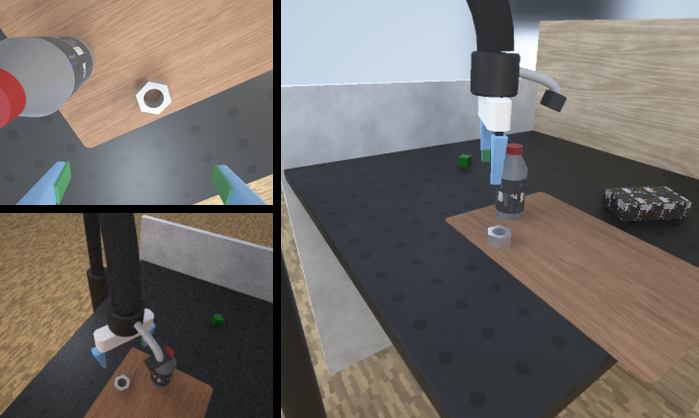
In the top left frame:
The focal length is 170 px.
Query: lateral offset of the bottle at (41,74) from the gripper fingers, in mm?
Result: 60 mm left
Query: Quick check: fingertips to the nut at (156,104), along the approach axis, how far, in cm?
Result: 10.8 cm
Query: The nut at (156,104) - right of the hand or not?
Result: Yep
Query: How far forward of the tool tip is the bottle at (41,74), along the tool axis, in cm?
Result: 0.7 cm
